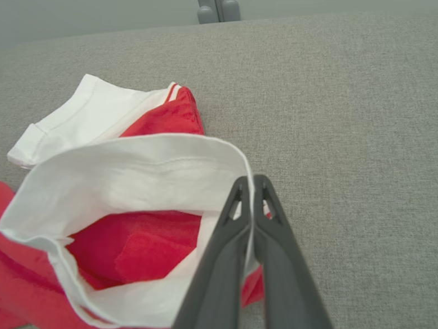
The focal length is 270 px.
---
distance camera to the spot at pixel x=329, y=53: 268 mm
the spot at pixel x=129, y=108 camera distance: 244 mm
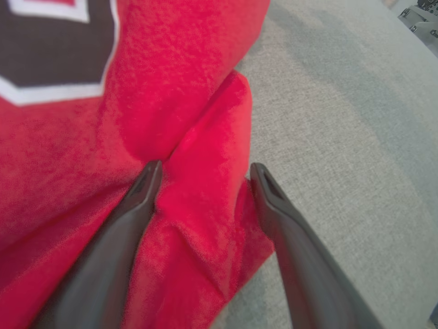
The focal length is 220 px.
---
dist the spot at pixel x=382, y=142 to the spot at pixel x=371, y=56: 126 mm
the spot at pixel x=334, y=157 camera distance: 152 mm
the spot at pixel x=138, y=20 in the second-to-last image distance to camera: 646 mm
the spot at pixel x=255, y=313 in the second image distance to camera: 94 mm
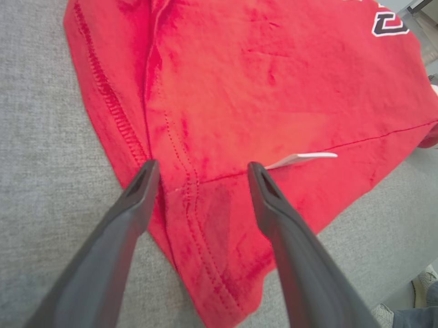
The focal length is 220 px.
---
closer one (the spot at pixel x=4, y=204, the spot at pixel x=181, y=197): the spot at pixel x=4, y=204
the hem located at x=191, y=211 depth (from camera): 112 mm
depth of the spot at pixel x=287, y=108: 161 mm
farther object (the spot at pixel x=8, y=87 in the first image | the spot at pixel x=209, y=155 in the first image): the spot at pixel x=8, y=87 in the first image
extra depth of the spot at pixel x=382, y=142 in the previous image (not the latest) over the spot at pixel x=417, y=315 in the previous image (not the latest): 39 mm
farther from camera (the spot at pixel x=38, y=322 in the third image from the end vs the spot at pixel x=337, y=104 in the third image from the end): the spot at pixel x=337, y=104 in the third image from the end
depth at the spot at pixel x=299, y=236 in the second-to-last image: 70 mm
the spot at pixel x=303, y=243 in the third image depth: 70 mm
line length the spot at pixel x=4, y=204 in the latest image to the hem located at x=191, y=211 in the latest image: 77 mm
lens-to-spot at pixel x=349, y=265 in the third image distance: 170 mm
